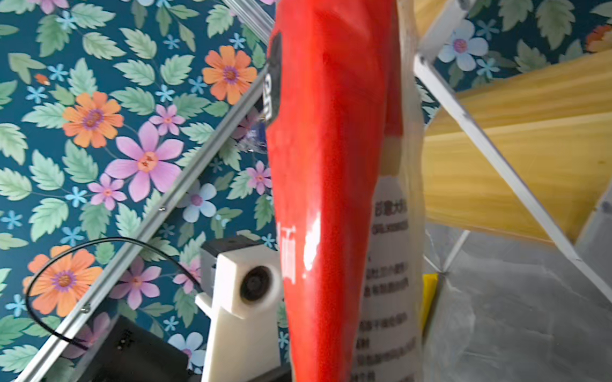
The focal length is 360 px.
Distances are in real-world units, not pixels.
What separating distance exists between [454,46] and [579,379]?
19.06 inches

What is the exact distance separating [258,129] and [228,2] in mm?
267

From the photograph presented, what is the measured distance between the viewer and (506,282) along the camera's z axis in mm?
457

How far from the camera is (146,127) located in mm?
753

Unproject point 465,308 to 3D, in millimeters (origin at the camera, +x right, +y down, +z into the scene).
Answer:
(221, 152, 481)

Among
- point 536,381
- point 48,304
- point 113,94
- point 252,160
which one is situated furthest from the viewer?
point 252,160

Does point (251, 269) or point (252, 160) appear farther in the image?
point (252, 160)

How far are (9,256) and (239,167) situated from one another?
1.442 feet

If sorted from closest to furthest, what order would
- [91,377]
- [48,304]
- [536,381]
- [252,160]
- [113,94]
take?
[91,377], [536,381], [48,304], [113,94], [252,160]

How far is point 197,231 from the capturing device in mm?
778

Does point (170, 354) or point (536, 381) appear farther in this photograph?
point (536, 381)

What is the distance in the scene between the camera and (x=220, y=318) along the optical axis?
19.7 centimetres

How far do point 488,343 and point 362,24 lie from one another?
0.459 meters

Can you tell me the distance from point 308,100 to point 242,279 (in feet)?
0.467

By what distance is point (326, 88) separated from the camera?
6.9 centimetres

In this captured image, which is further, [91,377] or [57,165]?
[57,165]

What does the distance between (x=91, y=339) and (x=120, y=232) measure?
0.195m

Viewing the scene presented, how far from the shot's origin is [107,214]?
712 millimetres

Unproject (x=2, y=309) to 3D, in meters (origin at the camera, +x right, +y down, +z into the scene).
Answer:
(-0.523, 0.193, 0.635)

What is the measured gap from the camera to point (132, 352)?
0.240 meters

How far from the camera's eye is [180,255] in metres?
0.760

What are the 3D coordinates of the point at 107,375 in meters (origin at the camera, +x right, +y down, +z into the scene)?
(-0.125, 0.110, 0.228)

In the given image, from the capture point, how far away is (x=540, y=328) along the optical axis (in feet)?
1.262
